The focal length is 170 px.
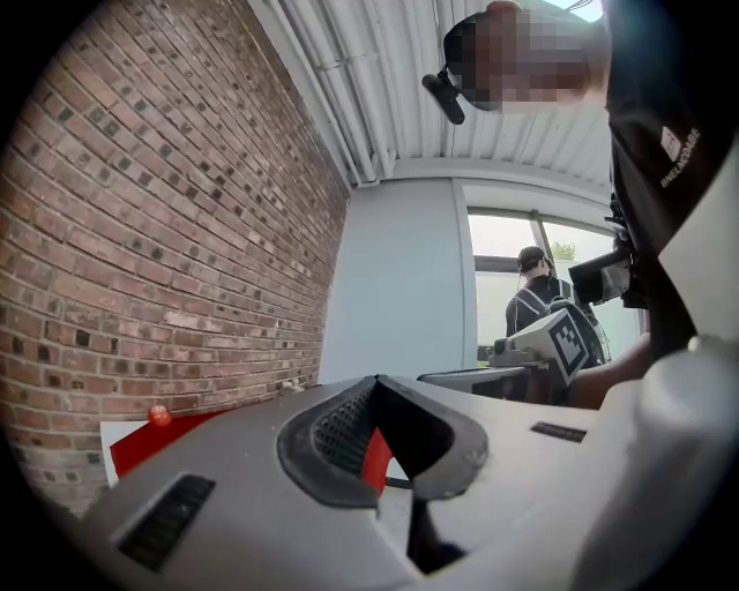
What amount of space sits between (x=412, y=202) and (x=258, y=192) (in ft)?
4.290

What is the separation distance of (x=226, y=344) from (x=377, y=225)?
55.41 inches

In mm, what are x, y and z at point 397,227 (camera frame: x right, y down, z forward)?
(218, -571, 1469)

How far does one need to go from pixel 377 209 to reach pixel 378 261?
56.9 centimetres

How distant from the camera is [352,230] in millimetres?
1567

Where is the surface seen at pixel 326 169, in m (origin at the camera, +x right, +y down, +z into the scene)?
(-0.373, -0.988, 1.195)

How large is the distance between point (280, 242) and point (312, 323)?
59.4 cm

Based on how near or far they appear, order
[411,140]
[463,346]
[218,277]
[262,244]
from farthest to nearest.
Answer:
[411,140] → [463,346] → [262,244] → [218,277]

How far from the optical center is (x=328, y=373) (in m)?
1.248

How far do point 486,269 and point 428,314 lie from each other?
837 mm

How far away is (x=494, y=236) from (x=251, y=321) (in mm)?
2170

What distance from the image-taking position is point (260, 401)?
70.8cm

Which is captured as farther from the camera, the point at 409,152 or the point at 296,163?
the point at 409,152

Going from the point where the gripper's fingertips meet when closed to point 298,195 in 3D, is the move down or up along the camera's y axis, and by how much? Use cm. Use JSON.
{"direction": "up", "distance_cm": 64.9}

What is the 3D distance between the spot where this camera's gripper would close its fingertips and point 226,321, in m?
0.759

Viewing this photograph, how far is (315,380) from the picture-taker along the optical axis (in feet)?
4.003

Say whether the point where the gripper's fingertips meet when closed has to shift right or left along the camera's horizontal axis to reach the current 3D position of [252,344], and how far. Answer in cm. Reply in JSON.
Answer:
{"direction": "left", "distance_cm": 56.9}

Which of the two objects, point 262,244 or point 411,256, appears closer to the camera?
point 262,244

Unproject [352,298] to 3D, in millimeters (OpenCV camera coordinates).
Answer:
(-161, 45, 1376)

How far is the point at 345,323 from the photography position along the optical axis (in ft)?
4.364

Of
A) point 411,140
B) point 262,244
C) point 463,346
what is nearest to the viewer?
point 262,244

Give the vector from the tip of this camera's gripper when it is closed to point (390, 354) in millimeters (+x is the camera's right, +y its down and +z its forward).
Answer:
(119, 390, 1082)

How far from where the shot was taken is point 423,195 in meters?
1.518

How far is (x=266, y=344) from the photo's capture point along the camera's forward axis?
2.562 feet

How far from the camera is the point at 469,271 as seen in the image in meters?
1.210

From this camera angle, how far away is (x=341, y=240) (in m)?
1.560

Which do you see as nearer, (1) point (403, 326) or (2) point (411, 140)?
(1) point (403, 326)
